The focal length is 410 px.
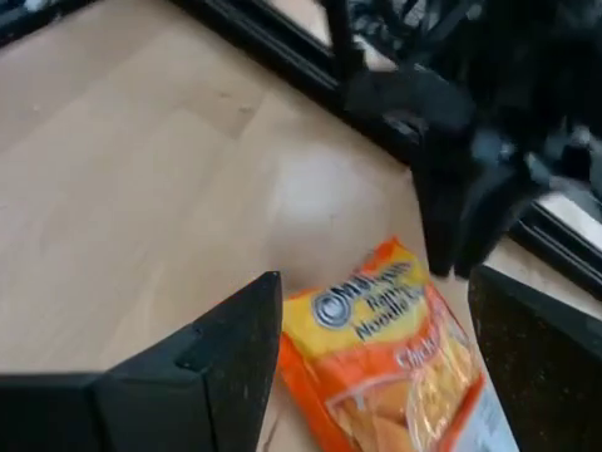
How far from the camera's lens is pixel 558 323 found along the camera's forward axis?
6.9 cm

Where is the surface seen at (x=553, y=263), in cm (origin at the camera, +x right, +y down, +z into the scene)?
(29.1, 4.3, 44.8)

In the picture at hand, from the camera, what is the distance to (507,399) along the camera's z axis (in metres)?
0.08

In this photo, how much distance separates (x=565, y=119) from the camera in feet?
0.60

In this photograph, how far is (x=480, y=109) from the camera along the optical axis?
180 millimetres

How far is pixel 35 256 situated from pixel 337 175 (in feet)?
0.71

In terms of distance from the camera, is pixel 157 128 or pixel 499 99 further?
pixel 157 128

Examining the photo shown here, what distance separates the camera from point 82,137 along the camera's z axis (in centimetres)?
23.6

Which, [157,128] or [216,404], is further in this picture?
[157,128]

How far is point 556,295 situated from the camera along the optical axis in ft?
1.38

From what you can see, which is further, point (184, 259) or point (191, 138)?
point (191, 138)

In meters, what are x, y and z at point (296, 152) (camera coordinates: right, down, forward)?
(-0.003, -0.059, 0.326)

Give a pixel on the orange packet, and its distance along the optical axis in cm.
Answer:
[385, 358], 21.1 cm

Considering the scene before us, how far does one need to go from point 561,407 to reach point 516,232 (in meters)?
0.41

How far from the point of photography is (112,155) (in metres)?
0.24

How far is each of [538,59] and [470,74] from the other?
3.9 centimetres

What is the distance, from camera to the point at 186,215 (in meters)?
0.24

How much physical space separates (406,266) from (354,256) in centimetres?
4.7
